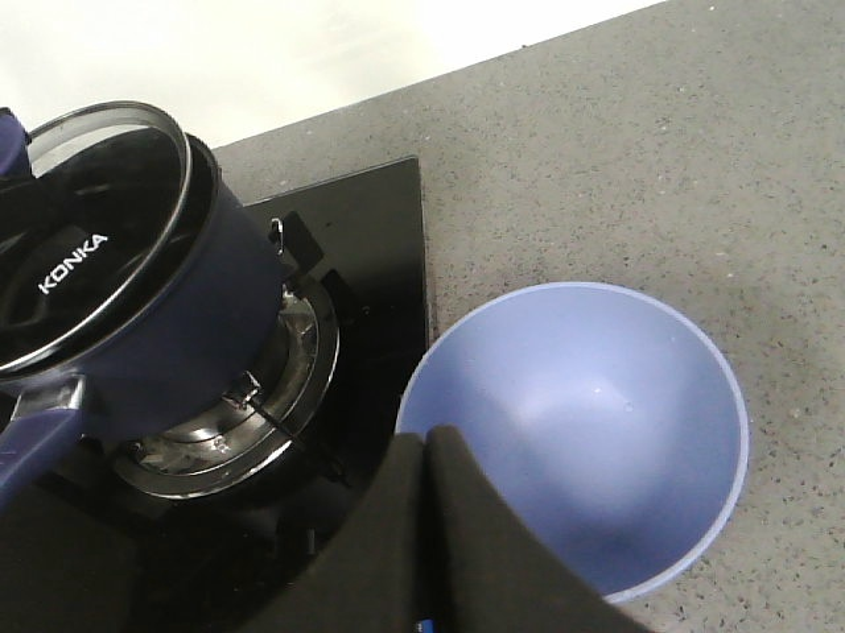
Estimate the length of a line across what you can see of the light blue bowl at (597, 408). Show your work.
Real size ≈ 14.7 cm
Edge pixels: (467, 315), (725, 521)
Apparent size = sqrt((725 - 467)^2 + (521 - 315)^2) = 330 px
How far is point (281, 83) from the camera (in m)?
0.58
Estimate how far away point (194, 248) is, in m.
0.31
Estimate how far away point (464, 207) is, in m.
0.48
